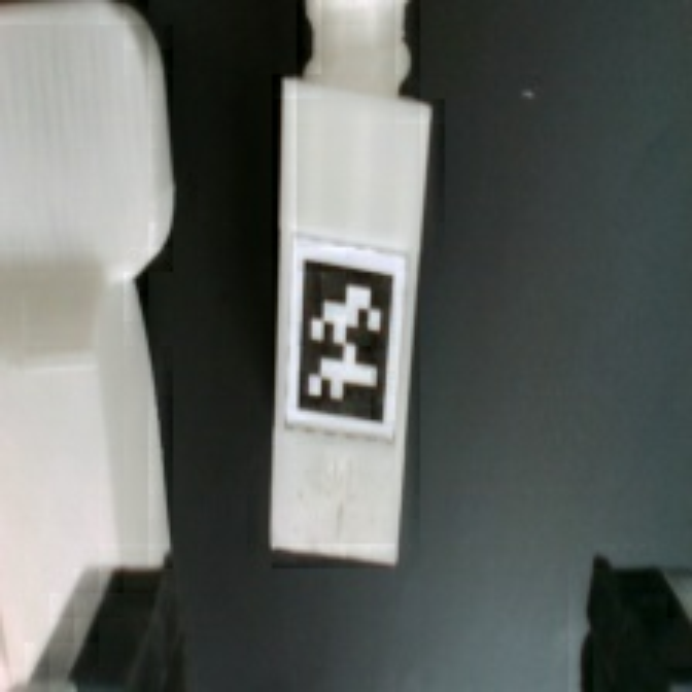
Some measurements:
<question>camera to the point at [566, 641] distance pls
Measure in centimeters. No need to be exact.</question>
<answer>Roughly 16 cm</answer>
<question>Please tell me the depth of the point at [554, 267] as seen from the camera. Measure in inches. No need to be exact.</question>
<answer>Roughly 5 in</answer>
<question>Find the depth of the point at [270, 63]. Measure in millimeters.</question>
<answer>Roughly 127 mm</answer>
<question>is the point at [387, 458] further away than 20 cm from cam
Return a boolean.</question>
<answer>False</answer>
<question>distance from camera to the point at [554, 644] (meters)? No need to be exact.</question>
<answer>Roughly 0.16 m</answer>
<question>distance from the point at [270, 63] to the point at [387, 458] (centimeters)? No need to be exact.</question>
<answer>Roughly 6 cm</answer>
